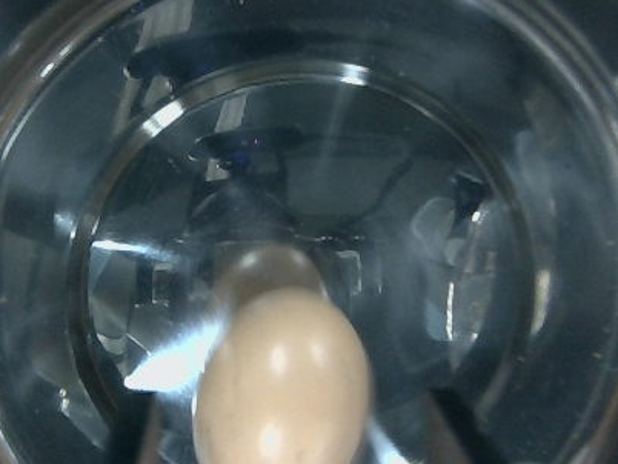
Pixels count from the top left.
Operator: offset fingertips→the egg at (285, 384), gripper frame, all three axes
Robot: 0.1 cm left, then 1.3 cm up, then 0.6 cm back
